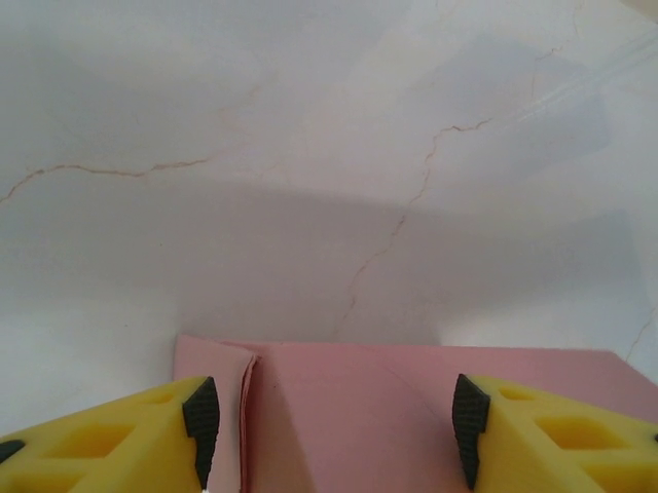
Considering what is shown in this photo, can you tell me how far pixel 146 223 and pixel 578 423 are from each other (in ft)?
0.562

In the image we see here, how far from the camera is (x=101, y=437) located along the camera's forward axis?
7.1 cm

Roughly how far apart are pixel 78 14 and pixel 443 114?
0.744 feet

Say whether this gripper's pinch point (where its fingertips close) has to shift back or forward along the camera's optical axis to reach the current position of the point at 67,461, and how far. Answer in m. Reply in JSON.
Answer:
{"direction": "back", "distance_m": 0.034}

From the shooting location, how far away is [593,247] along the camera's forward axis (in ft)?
1.182

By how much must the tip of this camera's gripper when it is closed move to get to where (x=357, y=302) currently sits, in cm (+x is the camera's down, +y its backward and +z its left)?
(-0.3, -13.3, -1.4)

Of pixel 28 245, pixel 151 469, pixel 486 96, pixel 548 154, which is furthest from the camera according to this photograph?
pixel 548 154

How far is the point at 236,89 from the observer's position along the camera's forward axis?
214mm

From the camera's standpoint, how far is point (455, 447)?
9.4 cm

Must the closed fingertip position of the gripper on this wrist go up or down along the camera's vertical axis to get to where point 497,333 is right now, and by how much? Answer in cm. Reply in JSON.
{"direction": "down", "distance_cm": 2.5}

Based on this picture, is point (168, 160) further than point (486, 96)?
No

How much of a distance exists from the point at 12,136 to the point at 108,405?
141 millimetres

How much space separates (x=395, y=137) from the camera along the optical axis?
0.265 meters

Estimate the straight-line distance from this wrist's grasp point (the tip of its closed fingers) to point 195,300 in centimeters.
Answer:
11.0

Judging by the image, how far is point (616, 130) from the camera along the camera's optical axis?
427 millimetres

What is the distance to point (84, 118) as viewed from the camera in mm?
175

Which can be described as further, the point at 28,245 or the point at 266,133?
the point at 266,133

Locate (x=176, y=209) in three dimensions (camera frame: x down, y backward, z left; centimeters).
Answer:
(-1.7, -18.7, 7.1)

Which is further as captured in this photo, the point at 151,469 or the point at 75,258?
the point at 75,258

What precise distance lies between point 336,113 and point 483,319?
6.57 inches

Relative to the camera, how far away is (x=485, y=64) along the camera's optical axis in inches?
13.05

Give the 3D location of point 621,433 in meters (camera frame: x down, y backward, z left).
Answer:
(0.030, -0.064, -0.046)

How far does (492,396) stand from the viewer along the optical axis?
0.253ft

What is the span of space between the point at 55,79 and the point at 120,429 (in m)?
0.167

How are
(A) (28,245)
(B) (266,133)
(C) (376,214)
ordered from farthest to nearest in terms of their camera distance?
(C) (376,214), (B) (266,133), (A) (28,245)

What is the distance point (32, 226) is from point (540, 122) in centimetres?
37.6

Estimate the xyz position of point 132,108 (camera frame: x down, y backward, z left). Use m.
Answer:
(-0.064, -0.186, 0.091)
